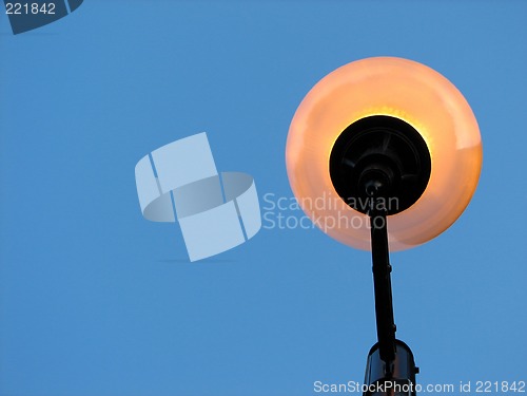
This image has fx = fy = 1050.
Query: Can you tell whether the illuminated lamp globe is broader than 0.3 m?
Result: yes
Query: Looking at this photo, what's the depth of the illuminated lamp globe (m)? Roughly is fine. Leave out the unit.
Result: 2.4
